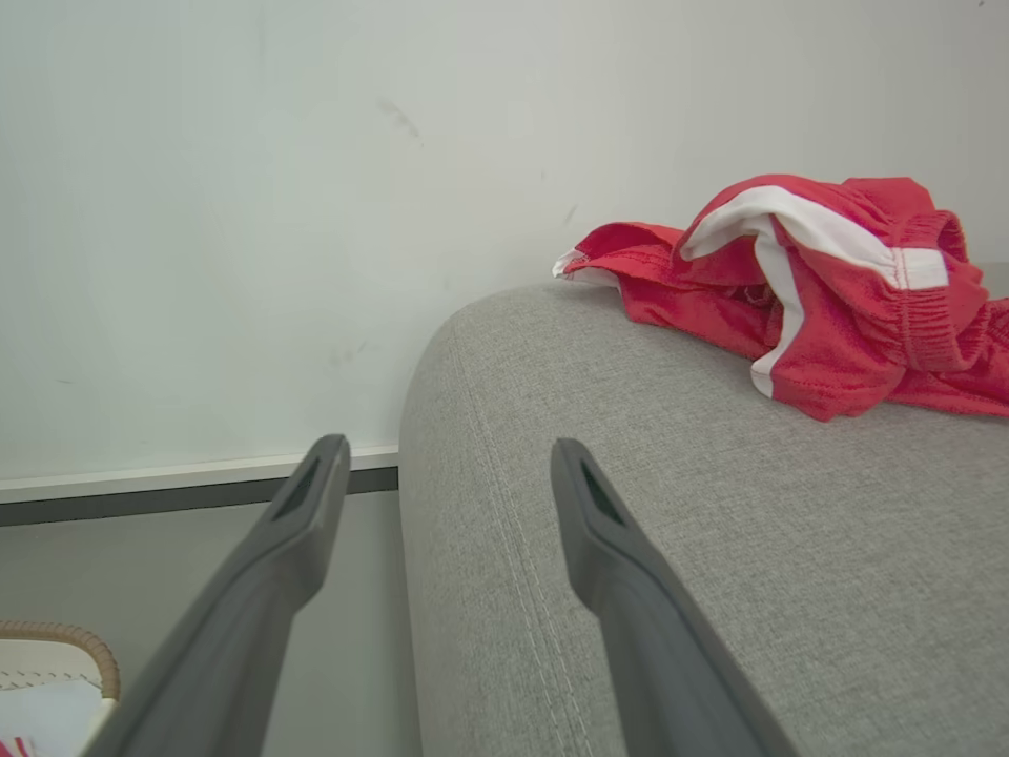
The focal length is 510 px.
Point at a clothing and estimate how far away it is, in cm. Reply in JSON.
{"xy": [815, 274], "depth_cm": 20.7}
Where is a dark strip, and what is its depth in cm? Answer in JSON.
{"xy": [104, 506], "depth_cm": 62.0}
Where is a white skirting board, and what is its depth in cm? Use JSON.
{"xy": [20, 490], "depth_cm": 57.6}
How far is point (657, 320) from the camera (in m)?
0.296
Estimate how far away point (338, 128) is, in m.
0.423
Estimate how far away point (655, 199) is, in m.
0.503
